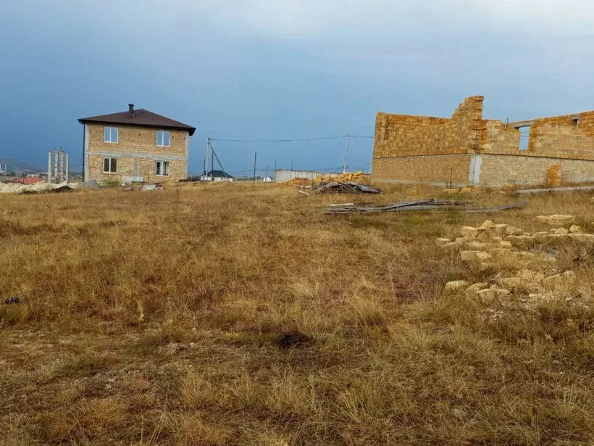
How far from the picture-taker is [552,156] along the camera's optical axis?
1912 cm

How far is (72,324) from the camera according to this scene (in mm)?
4857

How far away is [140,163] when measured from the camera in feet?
116

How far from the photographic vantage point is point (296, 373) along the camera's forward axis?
141 inches

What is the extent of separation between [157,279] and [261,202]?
10.6 metres

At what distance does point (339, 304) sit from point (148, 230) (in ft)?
21.7

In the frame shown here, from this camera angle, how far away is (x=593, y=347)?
386cm

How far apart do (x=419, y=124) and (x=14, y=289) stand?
2003cm

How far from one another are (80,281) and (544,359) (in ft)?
18.5

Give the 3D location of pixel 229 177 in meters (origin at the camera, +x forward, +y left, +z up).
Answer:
(47.76, 7.04, 4.77)

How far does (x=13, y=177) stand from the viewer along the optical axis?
77047 mm

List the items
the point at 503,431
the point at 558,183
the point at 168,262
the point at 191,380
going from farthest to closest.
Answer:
the point at 558,183
the point at 168,262
the point at 191,380
the point at 503,431

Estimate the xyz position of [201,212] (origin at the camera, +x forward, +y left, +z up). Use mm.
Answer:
(14144, 2995, 313)

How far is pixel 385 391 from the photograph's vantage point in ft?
10.6

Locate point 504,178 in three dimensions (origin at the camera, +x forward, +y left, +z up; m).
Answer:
(19.25, -8.54, 1.81)

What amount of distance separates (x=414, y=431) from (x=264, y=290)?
3.47m

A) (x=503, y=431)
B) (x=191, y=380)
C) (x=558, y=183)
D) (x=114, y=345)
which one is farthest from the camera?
(x=558, y=183)

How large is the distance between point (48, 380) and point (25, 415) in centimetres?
59

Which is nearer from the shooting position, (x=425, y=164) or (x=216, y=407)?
(x=216, y=407)

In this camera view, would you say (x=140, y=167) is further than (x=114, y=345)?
Yes

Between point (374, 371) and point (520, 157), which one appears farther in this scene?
point (520, 157)

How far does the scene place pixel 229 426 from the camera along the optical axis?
281cm

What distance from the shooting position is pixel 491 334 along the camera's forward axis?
14.0 ft
